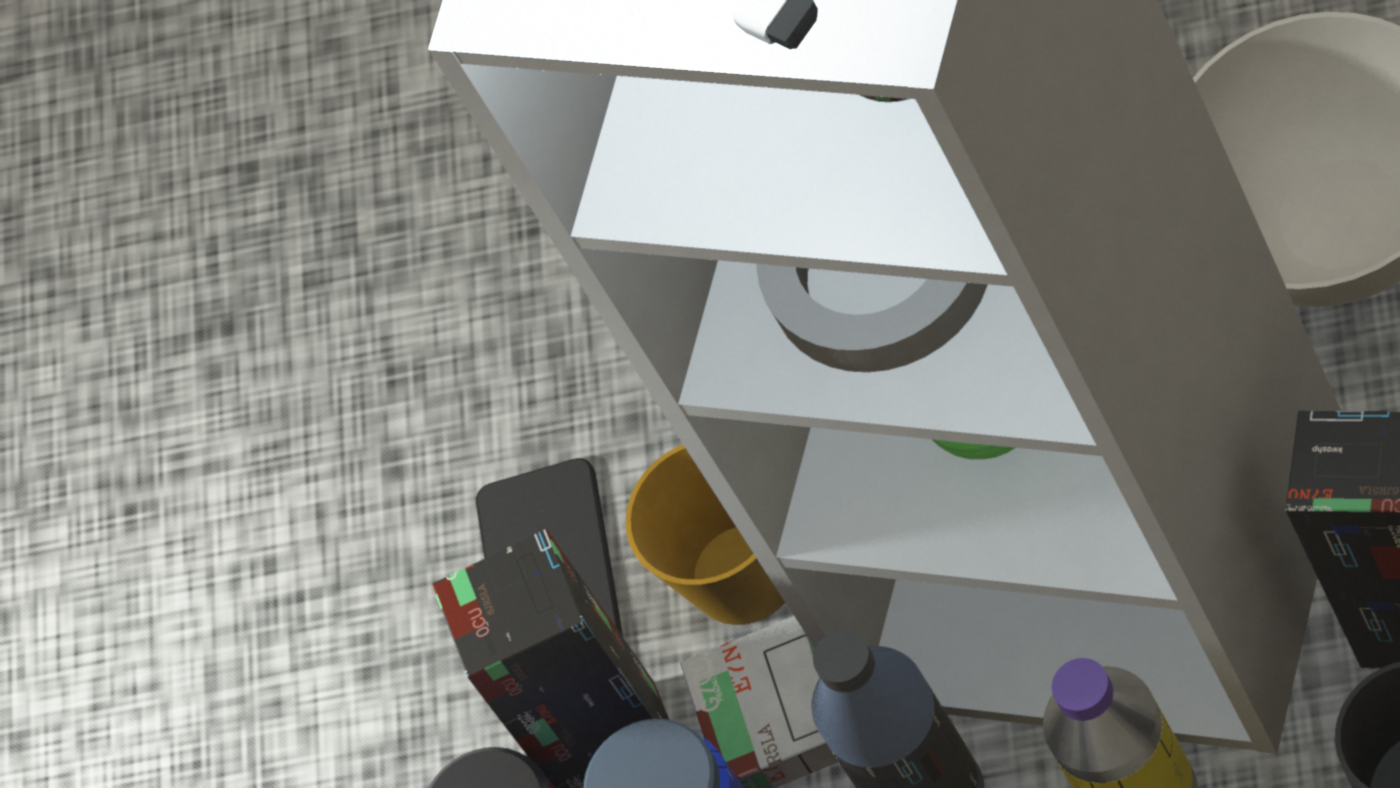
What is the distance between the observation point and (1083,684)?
3272mm

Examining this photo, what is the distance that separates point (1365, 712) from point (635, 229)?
548 millimetres

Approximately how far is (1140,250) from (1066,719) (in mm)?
319

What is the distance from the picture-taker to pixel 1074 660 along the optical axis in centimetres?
328.0

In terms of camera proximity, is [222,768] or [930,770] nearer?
[930,770]

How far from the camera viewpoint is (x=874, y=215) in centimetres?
296.8

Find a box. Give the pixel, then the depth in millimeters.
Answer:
[760, 705], 3455 millimeters

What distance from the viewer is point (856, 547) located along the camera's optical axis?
10.817 feet

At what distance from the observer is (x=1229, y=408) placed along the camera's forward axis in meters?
3.241

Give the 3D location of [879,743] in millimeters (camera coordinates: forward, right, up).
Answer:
(3307, 94, -183)

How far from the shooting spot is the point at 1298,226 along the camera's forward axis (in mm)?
3523

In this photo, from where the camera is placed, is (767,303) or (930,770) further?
(930,770)

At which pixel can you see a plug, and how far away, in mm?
(776, 20), 2804 mm

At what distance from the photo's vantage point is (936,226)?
295.5 cm

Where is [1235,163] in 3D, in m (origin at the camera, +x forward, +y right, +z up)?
(3.532, 0.300, 0.129)

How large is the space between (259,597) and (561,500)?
0.187 meters

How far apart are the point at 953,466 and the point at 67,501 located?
630mm

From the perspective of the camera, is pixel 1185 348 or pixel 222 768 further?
pixel 222 768

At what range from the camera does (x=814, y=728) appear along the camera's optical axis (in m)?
3.439
